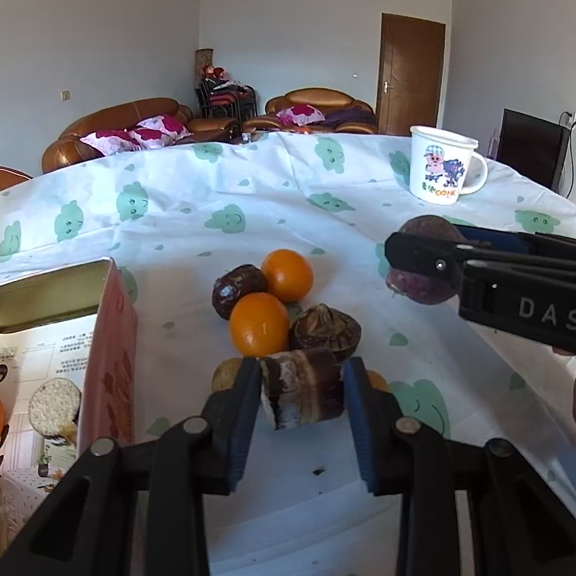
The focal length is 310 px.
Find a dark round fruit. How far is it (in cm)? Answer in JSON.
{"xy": [234, 292], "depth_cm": 18.3}
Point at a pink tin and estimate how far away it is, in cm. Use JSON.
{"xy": [108, 346], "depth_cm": 13.3}
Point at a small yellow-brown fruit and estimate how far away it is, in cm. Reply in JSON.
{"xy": [225, 374], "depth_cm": 13.8}
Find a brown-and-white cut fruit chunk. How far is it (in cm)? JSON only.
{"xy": [301, 388], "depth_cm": 11.5}
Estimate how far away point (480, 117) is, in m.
2.683
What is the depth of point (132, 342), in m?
0.175
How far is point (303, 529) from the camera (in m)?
0.102
